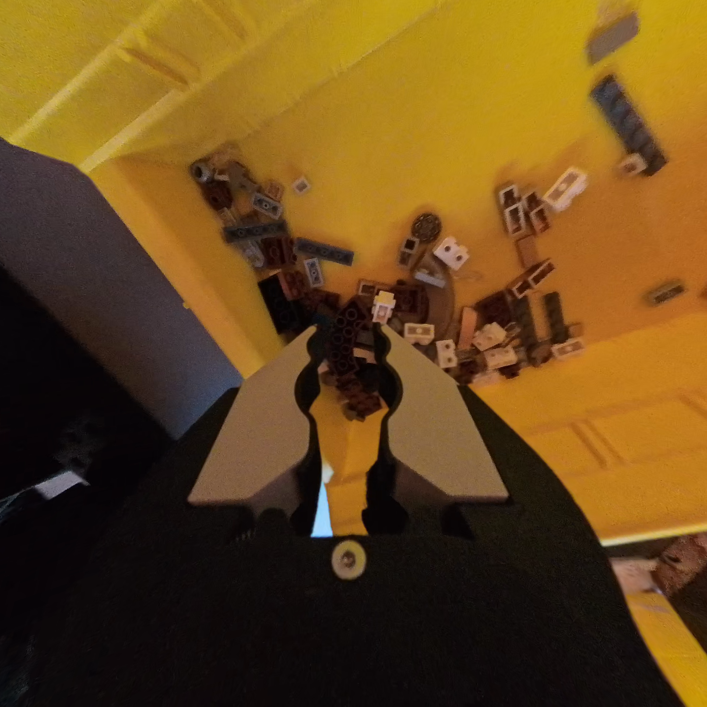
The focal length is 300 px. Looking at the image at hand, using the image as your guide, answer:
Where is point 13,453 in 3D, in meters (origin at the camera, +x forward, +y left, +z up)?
(0.248, 0.284, -0.084)

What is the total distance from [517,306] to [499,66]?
0.361ft

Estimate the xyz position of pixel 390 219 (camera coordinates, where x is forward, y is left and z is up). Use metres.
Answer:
(0.158, -0.020, 0.071)

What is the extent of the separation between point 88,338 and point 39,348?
26 millimetres

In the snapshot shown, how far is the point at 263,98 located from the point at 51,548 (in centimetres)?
30.3

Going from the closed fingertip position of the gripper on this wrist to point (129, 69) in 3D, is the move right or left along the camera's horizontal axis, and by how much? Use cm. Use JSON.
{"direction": "left", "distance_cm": 6.1}

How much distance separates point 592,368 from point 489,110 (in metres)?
0.145

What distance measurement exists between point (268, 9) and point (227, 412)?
116 mm

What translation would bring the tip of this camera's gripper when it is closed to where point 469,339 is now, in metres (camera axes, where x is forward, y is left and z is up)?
(0.025, -0.071, -0.005)

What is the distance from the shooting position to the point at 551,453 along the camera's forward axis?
145 mm

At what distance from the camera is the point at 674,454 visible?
123 mm

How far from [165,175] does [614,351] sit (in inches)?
9.85

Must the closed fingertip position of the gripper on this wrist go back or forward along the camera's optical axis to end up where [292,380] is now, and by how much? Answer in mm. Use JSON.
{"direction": "back", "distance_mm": 56}

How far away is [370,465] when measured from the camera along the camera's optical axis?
0.187 m

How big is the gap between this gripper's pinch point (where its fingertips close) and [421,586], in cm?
11.8

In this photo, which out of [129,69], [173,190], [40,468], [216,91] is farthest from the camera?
[40,468]

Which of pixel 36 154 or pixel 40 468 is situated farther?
pixel 40 468

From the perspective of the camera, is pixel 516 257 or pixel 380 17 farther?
pixel 516 257

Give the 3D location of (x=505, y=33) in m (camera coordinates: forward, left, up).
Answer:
(0.121, -0.062, 0.131)

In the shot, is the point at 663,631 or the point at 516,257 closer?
the point at 516,257

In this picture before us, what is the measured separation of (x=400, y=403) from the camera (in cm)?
8.9

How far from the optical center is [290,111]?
0.139m

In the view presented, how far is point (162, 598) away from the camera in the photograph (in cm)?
4.6

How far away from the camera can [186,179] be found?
14.4cm

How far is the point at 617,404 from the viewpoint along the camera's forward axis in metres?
0.149

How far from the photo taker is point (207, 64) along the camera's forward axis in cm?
9.4

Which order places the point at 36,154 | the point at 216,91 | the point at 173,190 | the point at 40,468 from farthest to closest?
the point at 40,468 > the point at 36,154 > the point at 173,190 > the point at 216,91
